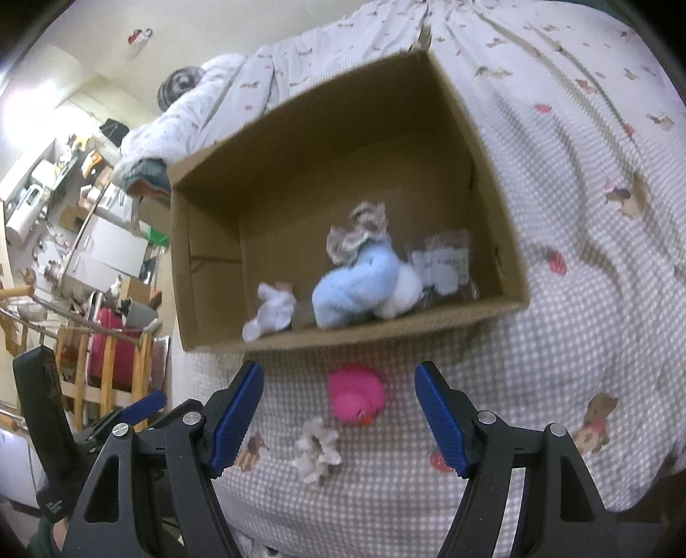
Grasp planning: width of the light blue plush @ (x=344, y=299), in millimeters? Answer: I'd put it at 37 mm.
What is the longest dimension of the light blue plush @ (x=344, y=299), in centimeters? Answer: I'd say 7.3 cm.
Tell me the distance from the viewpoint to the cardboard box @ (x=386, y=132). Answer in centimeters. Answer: Maybe 22.3 cm.
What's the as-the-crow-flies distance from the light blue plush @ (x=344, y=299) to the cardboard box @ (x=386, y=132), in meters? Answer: It comes to 0.176 m.
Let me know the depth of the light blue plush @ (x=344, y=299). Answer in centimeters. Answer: Approximately 18.1 cm.
